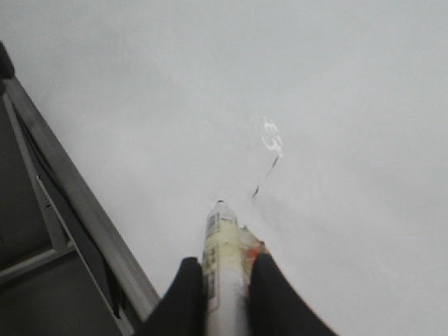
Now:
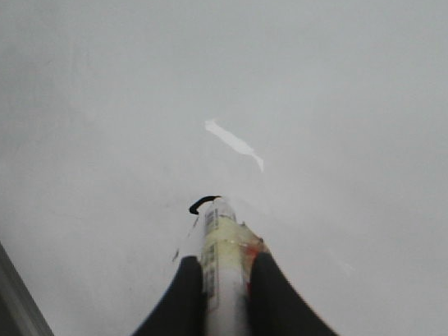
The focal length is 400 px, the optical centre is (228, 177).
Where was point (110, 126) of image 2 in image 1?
[199, 87]
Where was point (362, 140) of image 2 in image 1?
[439, 88]
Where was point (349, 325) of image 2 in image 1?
[420, 249]
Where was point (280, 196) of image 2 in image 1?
[358, 141]
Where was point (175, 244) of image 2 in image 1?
[257, 185]
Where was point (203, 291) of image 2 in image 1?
on the gripper
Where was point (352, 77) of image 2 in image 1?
[431, 34]
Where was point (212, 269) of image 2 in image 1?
moved
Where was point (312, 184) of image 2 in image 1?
[389, 129]
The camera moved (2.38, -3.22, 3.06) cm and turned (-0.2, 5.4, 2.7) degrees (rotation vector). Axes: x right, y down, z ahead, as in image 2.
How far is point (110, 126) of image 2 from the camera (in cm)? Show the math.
Same point in image 1: (199, 87)
Lens distortion: small
Corrected for the turn = (199, 87) rotated by (0.2, -5.4, -2.7) degrees = (156, 87)
Disparity in x = 156 - 110 = 46 px
Pixels from centre = 156 - 228 = -72 px
Depth = (focal length × move right - pixels from centre × move ahead) / disparity = (400 × 2.38 - (-72) × 3.06) / 46 = (952 - (-220.32)) / 46 = 1172.32 / 46 = 25.5 cm
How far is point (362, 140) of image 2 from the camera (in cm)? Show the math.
Same point in image 1: (439, 88)
Lens distortion: small
Corrected for the turn = (439, 88) rotated by (0.2, -5.4, -2.7) degrees = (389, 82)
Disparity in y = 82 - 140 = -58 px
Pixels from centre = 82 - 177 = -95 px
Depth = (focal length × move down - pixels from centre × move ahead) / disparity = (400 × (-3.22) - (-95) × 3.06) / (-58) = (-1288 - (-290.7)) / (-58) = -997.3 / (-58) = 17.2 cm
